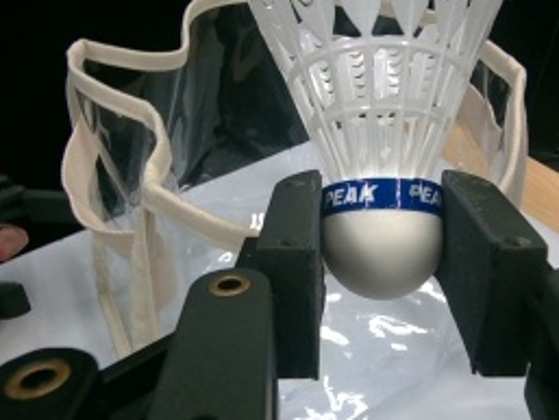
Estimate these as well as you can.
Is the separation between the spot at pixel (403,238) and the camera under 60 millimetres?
no

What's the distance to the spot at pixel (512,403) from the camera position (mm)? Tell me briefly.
290 millimetres.

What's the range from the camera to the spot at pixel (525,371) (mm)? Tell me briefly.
Around 79 millimetres.

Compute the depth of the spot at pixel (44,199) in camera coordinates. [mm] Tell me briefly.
The camera is 379 millimetres from the spot at pixel (44,199).

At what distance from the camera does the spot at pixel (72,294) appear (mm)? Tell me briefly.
I'd estimate 426 millimetres.

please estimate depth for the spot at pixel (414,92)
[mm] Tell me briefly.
Its depth is about 95 millimetres.

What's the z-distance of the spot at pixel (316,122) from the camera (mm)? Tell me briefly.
Around 104 millimetres.

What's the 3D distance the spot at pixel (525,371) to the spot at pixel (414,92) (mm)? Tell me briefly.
58 millimetres or so.

